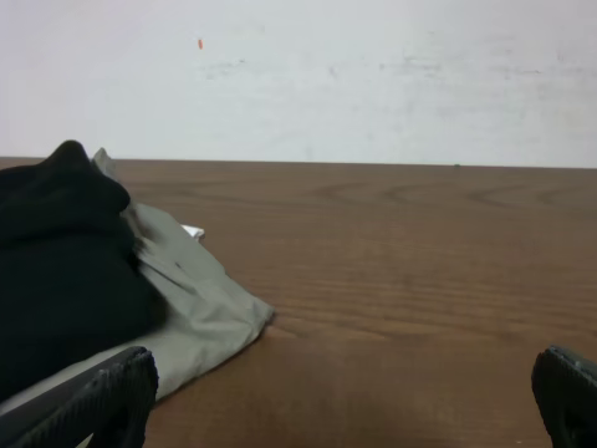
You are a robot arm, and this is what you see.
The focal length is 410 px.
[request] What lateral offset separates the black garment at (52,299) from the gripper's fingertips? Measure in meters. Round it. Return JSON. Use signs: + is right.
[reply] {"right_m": -0.18}
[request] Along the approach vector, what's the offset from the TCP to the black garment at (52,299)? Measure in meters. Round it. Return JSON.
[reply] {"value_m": 0.12}
